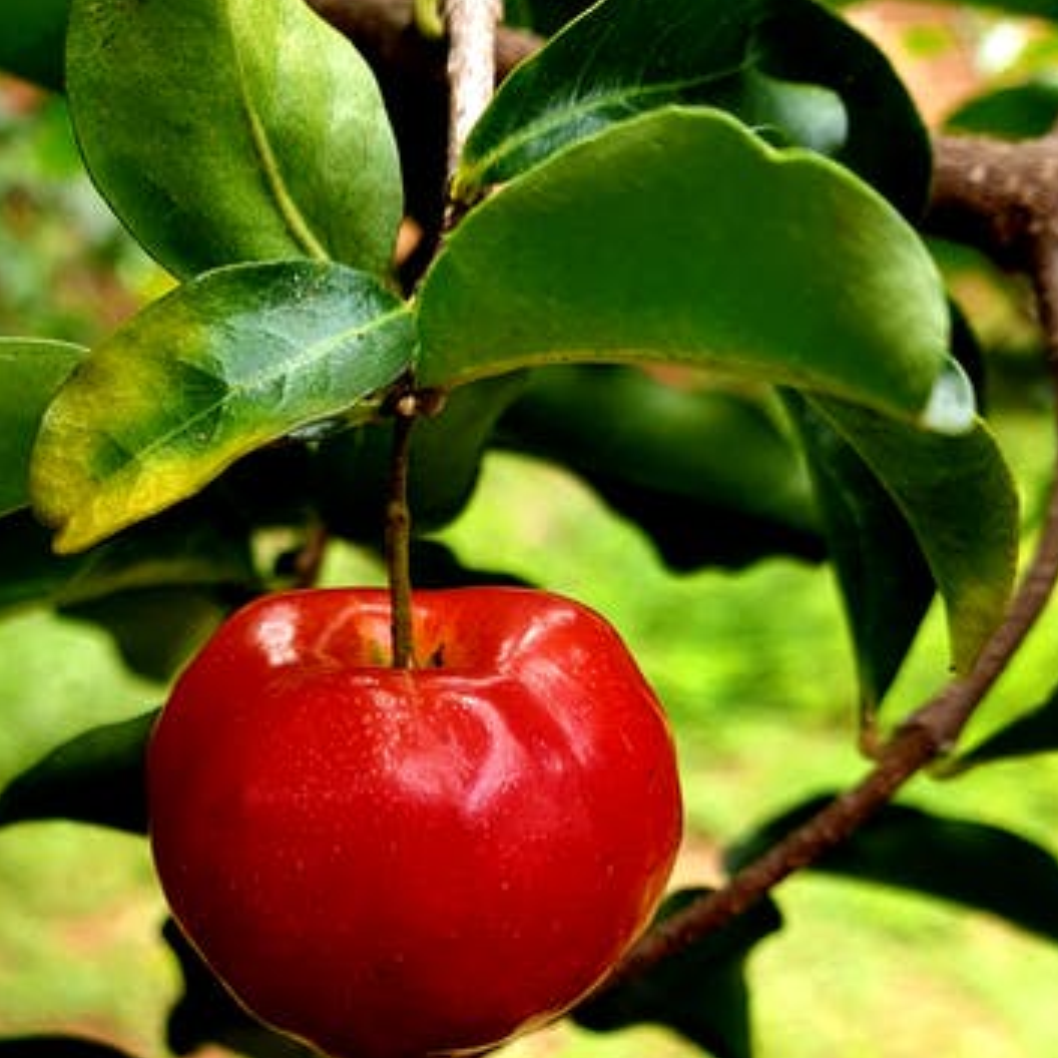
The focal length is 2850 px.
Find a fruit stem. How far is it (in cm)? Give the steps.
Location: (401, 536)
Opposite edges: (398, 668), (404, 392)
Size in pixels = sqrt((404 - 398)**2 + (668 - 392)**2) = 276 px
Physical size ~ 1.2 cm
Distance from the camera = focal length * physical size / size in pixels = 2850 * 1.2 / 276 = 12.4 cm
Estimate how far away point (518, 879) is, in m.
0.123
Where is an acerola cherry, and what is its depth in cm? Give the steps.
Location: (413, 816)
Opposite edges: (154, 834), (677, 798)
Size in pixels = sqrt((677 - 154)**2 + (834 - 798)**2) = 524 px
Physical size ~ 2.3 cm
Distance from the camera = focal length * physical size / size in pixels = 2850 * 2.3 / 524 = 12.5 cm
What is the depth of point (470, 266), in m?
0.112
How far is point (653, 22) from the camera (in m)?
0.127
